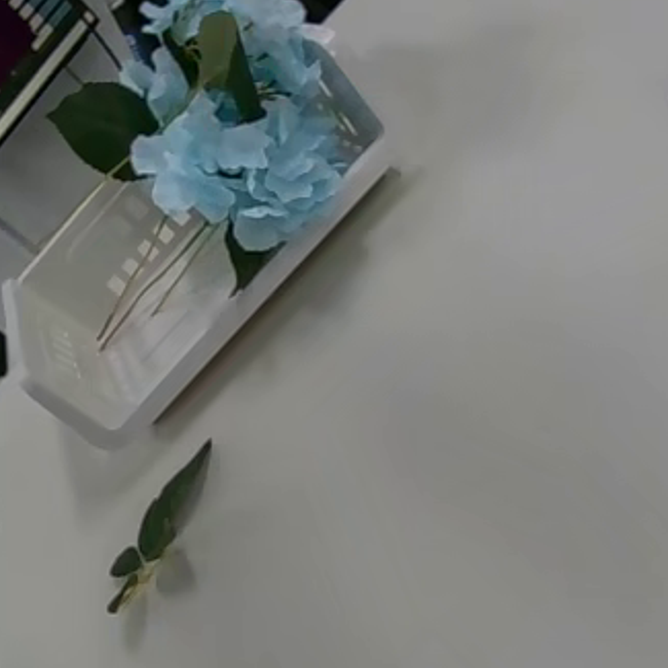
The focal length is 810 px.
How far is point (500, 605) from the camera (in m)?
0.379
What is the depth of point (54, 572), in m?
0.698
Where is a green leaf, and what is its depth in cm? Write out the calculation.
Location: (103, 124)
Edges: (83, 158), (128, 91)
Size in pixels = √((128 − 83)² + (158 − 91)²) = 81 px
True size ≈ 7.0 cm
Distance from the camera = focal length × true size ÷ size in pixels = 810 × 7.0 ÷ 81 = 70.0 cm
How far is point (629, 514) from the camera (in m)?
0.358
